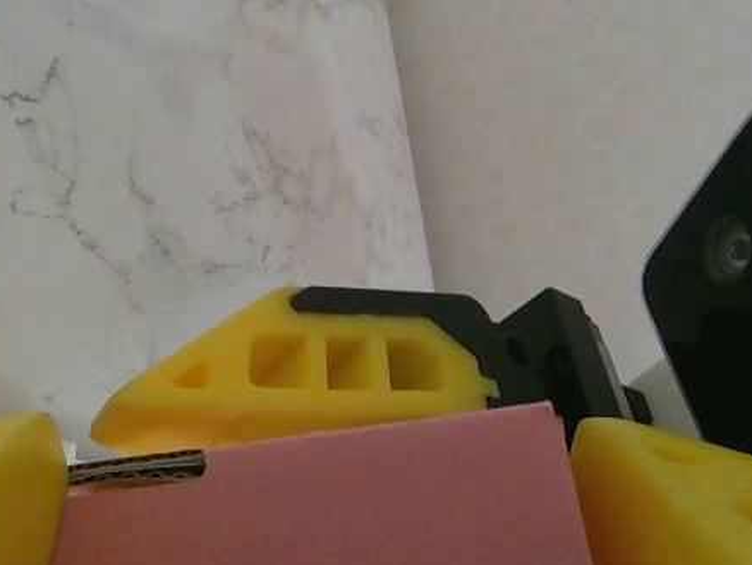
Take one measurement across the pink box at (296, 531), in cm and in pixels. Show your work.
Actual size ~ 6.2 cm
Endpoints: (60, 531), (582, 531)
Size in pixels = 582 - 60 = 522 px
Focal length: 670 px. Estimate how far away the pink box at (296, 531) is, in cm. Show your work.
Distance = focal length * actual size / size in pixels = 670 * 6.2 / 522 = 8.0 cm
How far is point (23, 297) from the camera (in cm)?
17.5
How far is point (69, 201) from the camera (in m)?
0.20
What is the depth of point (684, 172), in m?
0.68
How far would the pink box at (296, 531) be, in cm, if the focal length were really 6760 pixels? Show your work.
Distance = focal length * actual size / size in pixels = 6760 * 6.2 / 522 = 80.3 cm
